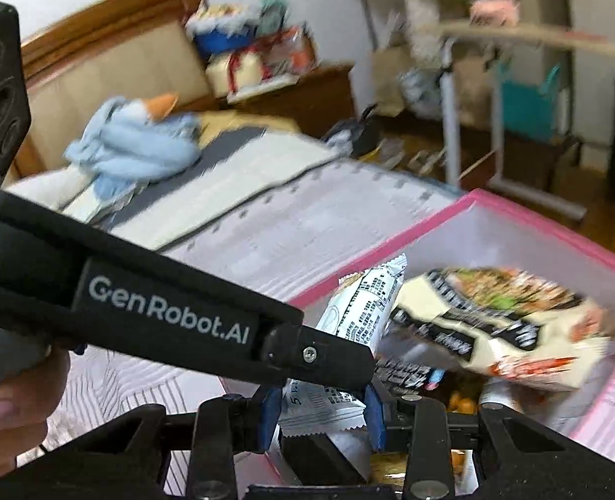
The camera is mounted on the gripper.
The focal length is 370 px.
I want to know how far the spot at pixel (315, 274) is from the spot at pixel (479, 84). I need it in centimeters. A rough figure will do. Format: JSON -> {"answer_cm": 119}
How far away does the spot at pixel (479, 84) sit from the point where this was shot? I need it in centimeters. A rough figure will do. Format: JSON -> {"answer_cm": 121}
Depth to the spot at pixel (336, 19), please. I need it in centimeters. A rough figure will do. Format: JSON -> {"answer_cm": 154}
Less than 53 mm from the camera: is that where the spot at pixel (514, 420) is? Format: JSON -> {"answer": false}
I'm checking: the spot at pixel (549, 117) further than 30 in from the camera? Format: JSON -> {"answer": true}
